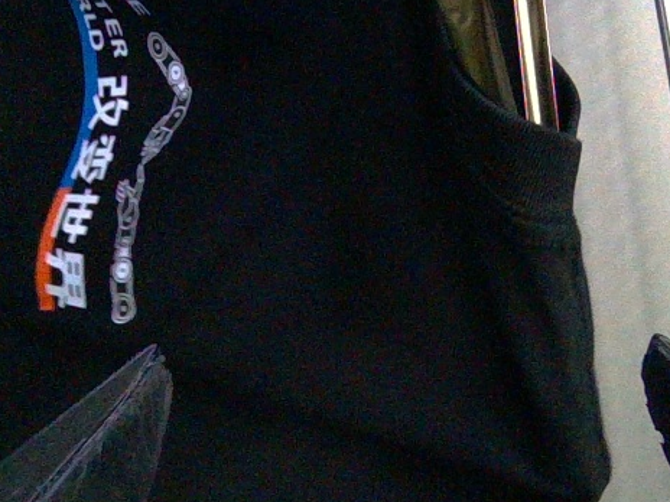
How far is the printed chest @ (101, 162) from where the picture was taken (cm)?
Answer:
31 centimeters
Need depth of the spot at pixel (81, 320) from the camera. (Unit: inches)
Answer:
12 inches
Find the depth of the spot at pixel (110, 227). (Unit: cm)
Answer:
31 centimeters
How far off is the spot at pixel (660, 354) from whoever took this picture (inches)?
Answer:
4 inches
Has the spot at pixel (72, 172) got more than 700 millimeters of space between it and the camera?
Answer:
nope
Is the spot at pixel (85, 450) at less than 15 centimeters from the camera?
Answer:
yep
